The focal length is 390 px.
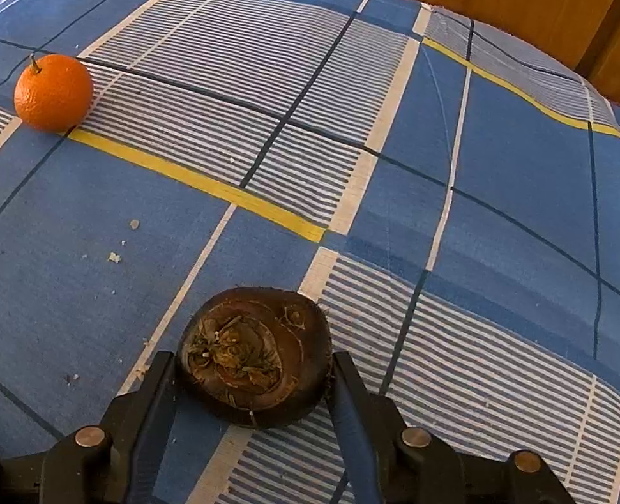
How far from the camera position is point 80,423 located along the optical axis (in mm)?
104

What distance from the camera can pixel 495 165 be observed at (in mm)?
178

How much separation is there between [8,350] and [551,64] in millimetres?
368

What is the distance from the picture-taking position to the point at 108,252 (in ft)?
0.436

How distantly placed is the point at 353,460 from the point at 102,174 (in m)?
0.144

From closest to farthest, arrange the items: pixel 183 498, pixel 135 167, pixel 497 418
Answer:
pixel 183 498
pixel 497 418
pixel 135 167

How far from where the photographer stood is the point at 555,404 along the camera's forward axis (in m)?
0.129

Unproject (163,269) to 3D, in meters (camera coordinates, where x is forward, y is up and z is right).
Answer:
(0.133, -0.006, -0.052)

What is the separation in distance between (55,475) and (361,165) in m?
0.153

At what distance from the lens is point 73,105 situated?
14.5 cm

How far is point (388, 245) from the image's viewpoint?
0.149 meters

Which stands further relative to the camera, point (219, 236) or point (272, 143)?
point (272, 143)

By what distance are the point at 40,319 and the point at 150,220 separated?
5.7cm

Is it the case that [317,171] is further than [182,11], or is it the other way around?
[182,11]

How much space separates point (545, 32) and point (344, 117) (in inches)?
8.88

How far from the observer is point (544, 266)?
0.510 feet

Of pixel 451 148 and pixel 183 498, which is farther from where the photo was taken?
pixel 451 148

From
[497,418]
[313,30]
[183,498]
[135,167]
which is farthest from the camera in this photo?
[313,30]

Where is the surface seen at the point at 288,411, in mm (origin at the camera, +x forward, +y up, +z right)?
(102, -44, -5)

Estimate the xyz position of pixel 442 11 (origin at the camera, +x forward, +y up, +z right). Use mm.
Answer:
(237, 174, 104)

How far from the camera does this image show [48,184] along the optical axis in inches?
5.59

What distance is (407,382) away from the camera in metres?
0.127

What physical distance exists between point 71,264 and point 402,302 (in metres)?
0.124
